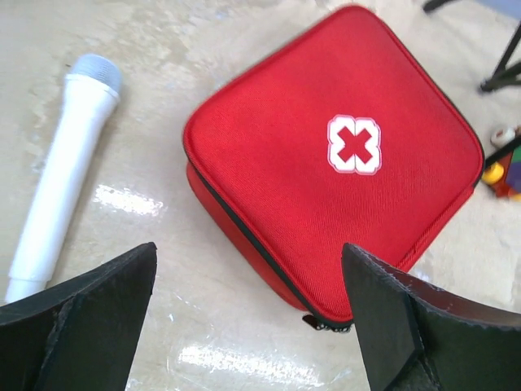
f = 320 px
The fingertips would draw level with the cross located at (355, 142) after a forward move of 14.7 centimetres.
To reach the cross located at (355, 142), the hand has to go right.
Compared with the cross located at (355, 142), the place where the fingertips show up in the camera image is lower.
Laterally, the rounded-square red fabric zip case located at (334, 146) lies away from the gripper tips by 6.9 centimetres right.
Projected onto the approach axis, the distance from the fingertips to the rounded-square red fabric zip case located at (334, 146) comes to 13.9 centimetres.
